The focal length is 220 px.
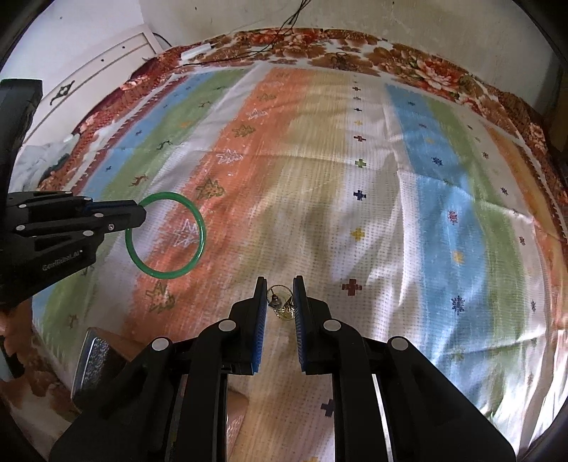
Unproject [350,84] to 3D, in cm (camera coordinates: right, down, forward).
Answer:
(16.6, -36.9, 43.2)

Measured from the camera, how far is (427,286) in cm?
19.3

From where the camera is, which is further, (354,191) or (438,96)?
(438,96)

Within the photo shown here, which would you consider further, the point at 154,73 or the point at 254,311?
the point at 154,73

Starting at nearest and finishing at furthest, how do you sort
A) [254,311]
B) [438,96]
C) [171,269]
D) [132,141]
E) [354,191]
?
1. [254,311]
2. [171,269]
3. [354,191]
4. [132,141]
5. [438,96]

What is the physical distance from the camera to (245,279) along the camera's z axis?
0.211m

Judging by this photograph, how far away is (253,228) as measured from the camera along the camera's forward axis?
242 millimetres

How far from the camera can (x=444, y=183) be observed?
9.98 inches

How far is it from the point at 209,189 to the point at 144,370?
0.828 feet

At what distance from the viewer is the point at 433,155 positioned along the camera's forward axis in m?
0.292

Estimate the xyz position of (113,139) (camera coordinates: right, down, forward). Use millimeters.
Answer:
(-434, -240, 392)

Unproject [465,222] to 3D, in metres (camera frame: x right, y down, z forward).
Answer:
(0.253, -0.015, 0.225)

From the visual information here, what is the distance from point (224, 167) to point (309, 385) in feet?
0.936

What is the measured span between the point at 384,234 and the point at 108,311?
33.7 centimetres

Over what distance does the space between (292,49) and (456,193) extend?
2.345 ft

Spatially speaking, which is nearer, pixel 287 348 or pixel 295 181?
pixel 287 348

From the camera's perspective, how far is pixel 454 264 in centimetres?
20.0

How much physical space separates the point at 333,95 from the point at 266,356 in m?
0.482

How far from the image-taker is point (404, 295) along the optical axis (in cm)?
19.0

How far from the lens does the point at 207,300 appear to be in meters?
0.201

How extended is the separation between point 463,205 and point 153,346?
0.366m

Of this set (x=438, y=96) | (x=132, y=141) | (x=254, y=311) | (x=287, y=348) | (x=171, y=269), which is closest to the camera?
(x=254, y=311)

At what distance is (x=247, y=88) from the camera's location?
1.420 feet
